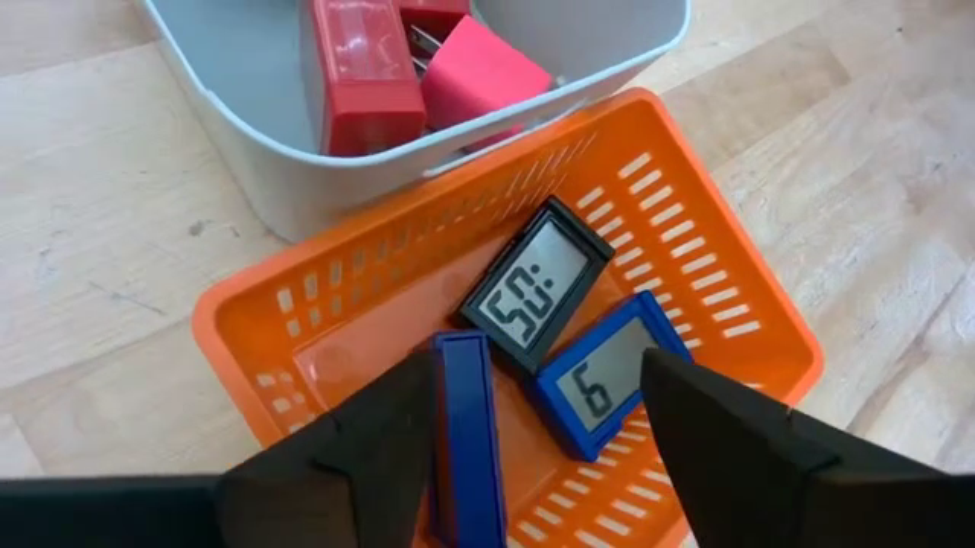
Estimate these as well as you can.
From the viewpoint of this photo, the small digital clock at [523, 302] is 7 in away.
